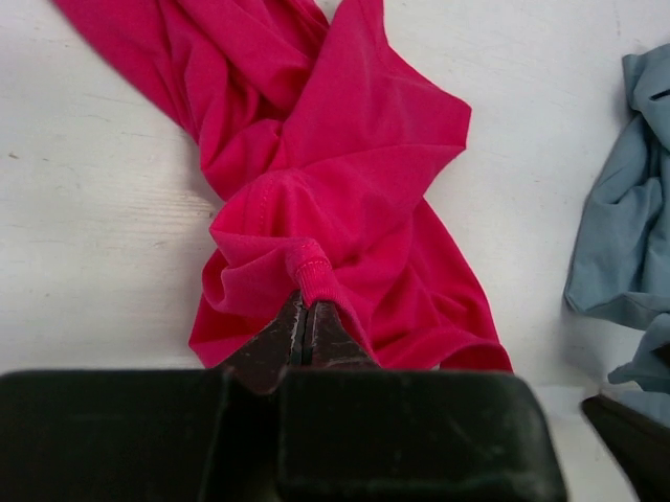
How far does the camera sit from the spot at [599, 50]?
The camera is 39.1 centimetres from the spot at [599, 50].

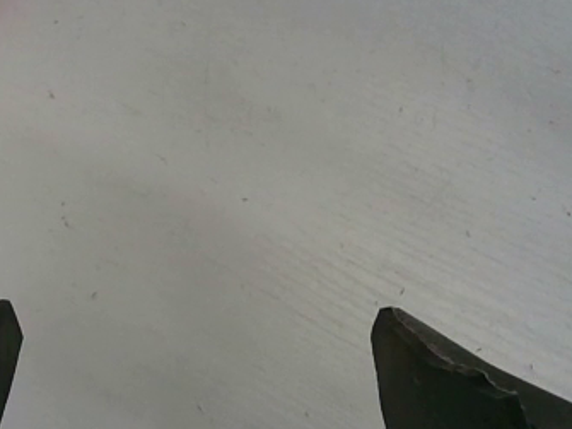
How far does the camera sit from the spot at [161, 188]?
The camera is 27.2 centimetres from the spot at [161, 188].

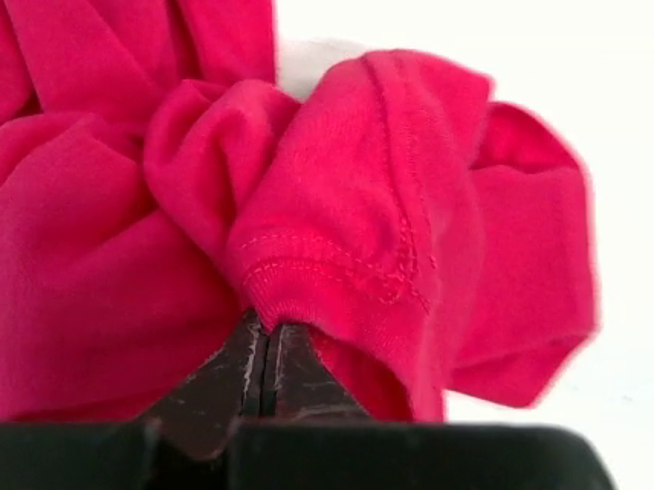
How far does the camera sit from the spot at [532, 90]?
The camera is 23.4 centimetres from the spot at [532, 90].

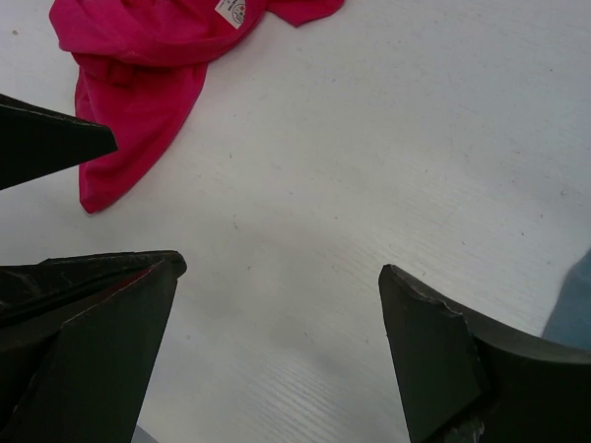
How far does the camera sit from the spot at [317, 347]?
The camera is 25.7 centimetres from the spot at [317, 347].

